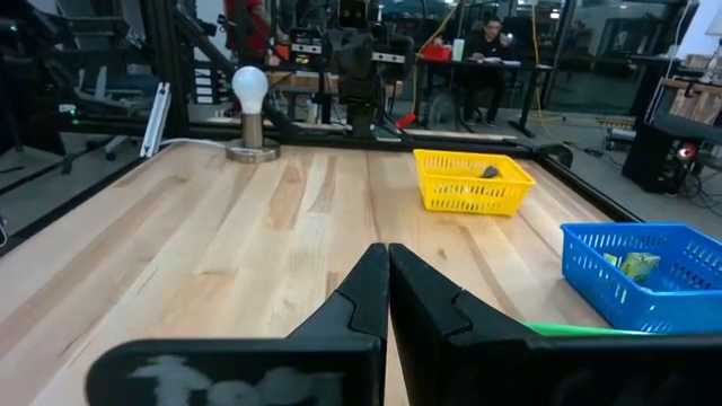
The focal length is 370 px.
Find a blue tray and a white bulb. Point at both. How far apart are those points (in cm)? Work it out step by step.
Blue tray: pixel (680, 308), depth ~ 29.3 cm
White bulb: pixel (249, 82), depth ~ 60.6 cm
Offset in the image plane ~ 52.2 cm
Depth offset = 60.6 - 29.3 = 31.3 cm
Straight-line distance = sqrt(offset in the image plane**2 + depth offset**2) = sqrt(52.2**2 + 31.3**2) = 60.9 cm
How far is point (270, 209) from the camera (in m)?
0.487
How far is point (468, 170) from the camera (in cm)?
57.8
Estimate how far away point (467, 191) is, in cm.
48.8
